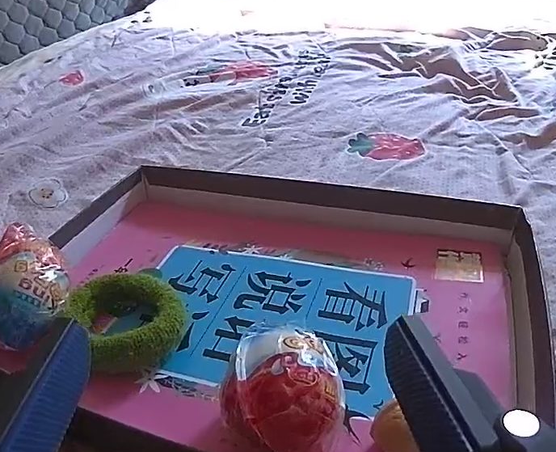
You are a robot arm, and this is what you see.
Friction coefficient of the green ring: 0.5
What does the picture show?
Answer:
A gripper is held over a shallow box on a patterned bed cover, with a green fuzzy ring and wrapped round items in and around the box.
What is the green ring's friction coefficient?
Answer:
The green ring's friction coefficient is 0.5.
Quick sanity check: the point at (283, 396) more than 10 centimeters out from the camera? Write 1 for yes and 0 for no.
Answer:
1
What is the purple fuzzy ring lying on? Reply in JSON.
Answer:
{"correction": "the fuzzy ring is green, not purple", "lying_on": "the pink and blue printed base of the box"}
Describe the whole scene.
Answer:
A shallow box with dark edges sits on a light, wrinkled cloth printed with strawberries. Its pink base has a blue panel with large Chinese characters, and a fuzzy green ring and shiny wrapped round items are in or near it. Two dark gripper fingers reach in from the bottom of the view.
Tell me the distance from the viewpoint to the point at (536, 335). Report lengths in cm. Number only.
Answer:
23.1
